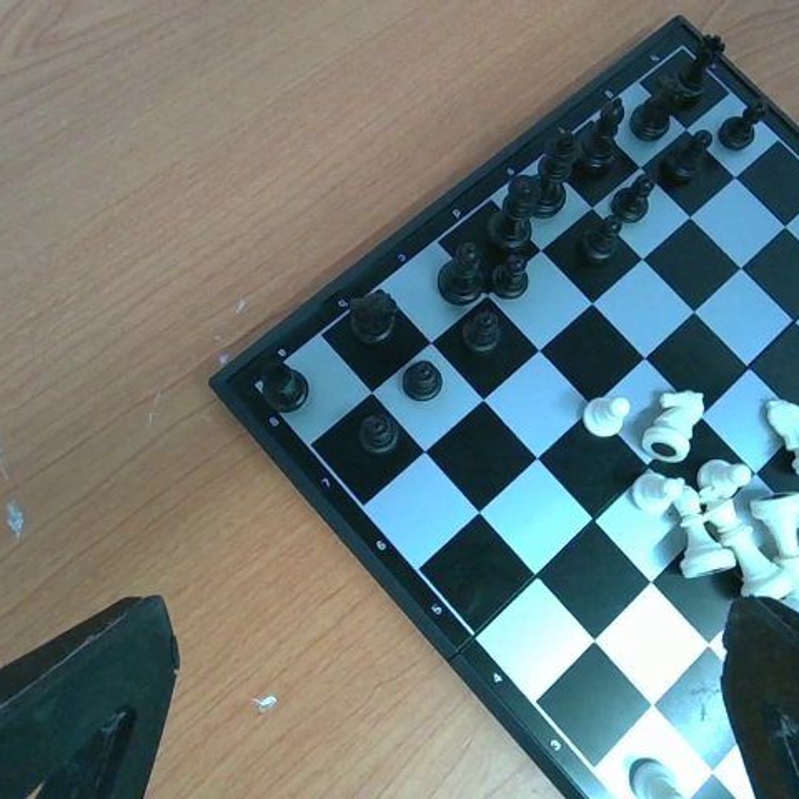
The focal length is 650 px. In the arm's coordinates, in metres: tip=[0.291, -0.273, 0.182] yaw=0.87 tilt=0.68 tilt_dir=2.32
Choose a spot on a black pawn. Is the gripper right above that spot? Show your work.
Black pawn: at (458, 278)
Going straight down, the gripper lands at: (407, 592)
Offset right in the picture ≈ 0.017 m
Offset up in the picture ≈ 0.121 m
Picture right, in the arm's axes = (cos(yaw), sin(yaw)) = (cos(0.87), sin(0.87)) = (0.645, 0.764)
Picture up, in the arm's axes = (-sin(yaw), cos(yaw)) = (-0.764, 0.645)
Move = offset right * picture right + offset up * picture up = 0.017 * (0.645, 0.764) + 0.121 * (-0.764, 0.645) = (-0.081, 0.091) m
Target = tip + move = (0.291, -0.273) + (-0.081, 0.091) = (0.210, -0.182) m
Distance to move = sqrt((-0.081)^2 + 0.091^2) = 0.122 m
Lined up (within 0.02 m)? 0.122 >= 0.02, so no
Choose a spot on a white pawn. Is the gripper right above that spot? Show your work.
White pawn: at (606, 411)
Going straight down, the gripper lands at: (407, 592)
Offset right in the picture ≈ 0.076 m
Offset up in the picture ≈ 0.068 m
Picture right, in the arm's axes = (cos(yaw), sin(yaw)) = (cos(0.87), sin(0.87)) = (0.645, 0.764)
Picture up, in the arm's axes = (-sin(yaw), cos(yaw)) = (-0.764, 0.645)
Move = offset right * picture right + offset up * picture up = 0.076 * (0.645, 0.764) + 0.068 * (-0.764, 0.645) = (-0.003, 0.102) m
Target = tip + move = (0.291, -0.273) + (-0.003, 0.102) = (0.288, -0.171) m
Distance to move = sqrt((-0.003)^2 + 0.102^2) = 0.102 m
Lined up (within 0.02 m)? 0.102 >= 0.02, so no
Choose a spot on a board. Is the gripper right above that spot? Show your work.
Board: at (766, 282)
Going straight down, the gripper lands at: (407, 592)
Offset right in the picture ≈ 0.155 m
Offset up in the picture ≈ 0.131 m
Picture right, in the arm's axes = (cos(yaw), sin(yaw)) = (cos(0.87), sin(0.87)) = (0.645, 0.764)
Picture up, in the arm's axes = (-sin(yaw), cos(yaw)) = (-0.764, 0.645)
Move = offset right * picture right + offset up * picture up = 0.155 * (0.645, 0.764) + 0.131 * (-0.764, 0.645) = (0.000, 0.203) m
Target = tip + move = (0.291, -0.273) + (0.000, 0.203) = (0.291, -0.070) m
Distance to move = sqrt(0.000^2 + 0.203^2) = 0.203 m
Lined up (within 0.02 m)? 0.203 >= 0.02, so no
